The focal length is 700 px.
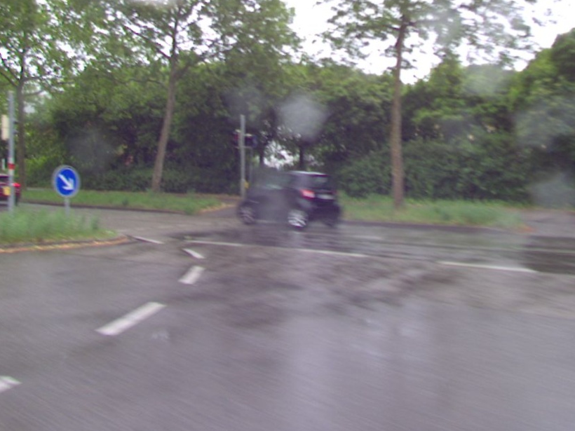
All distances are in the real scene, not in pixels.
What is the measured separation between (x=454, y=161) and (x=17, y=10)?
62.4 ft

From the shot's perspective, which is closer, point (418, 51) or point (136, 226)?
point (136, 226)

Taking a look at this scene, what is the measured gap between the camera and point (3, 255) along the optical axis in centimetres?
1303

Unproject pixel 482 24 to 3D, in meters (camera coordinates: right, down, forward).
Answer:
(5.41, -5.13, 19.04)

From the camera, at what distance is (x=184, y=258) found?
11.7 m

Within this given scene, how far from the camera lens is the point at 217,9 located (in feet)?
84.1

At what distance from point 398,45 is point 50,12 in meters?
22.2

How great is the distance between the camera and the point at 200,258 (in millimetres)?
11664

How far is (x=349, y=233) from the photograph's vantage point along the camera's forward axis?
698 inches

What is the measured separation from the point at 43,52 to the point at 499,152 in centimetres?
2660

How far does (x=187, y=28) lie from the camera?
28342 millimetres

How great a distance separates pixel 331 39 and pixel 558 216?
9.18 m

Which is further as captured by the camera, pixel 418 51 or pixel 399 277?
pixel 418 51

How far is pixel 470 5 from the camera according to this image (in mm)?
19366

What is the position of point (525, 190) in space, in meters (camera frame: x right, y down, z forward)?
(8.31, -0.85, 24.57)

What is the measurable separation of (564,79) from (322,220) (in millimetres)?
11293

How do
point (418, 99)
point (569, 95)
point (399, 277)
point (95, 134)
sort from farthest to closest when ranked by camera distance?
point (95, 134)
point (418, 99)
point (569, 95)
point (399, 277)

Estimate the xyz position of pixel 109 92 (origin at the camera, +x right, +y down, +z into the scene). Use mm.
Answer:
(-9657, -6471, 37469)

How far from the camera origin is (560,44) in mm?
24318

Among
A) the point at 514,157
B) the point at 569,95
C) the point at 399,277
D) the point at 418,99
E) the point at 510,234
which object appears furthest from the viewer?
the point at 418,99

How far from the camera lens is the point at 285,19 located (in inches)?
1039

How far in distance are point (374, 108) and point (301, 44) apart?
14.9 ft

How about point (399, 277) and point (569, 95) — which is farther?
point (569, 95)
